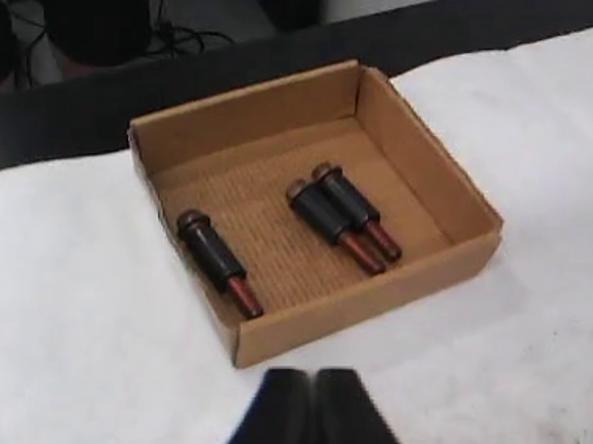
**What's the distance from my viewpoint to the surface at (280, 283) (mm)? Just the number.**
418

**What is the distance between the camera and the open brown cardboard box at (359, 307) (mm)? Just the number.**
389

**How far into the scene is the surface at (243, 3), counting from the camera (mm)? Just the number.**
1789

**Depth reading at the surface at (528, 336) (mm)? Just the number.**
412

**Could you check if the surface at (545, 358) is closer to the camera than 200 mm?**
no

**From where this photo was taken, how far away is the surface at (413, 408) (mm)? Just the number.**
381

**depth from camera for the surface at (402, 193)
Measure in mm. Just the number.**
469

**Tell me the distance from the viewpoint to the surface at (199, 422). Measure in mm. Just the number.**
366

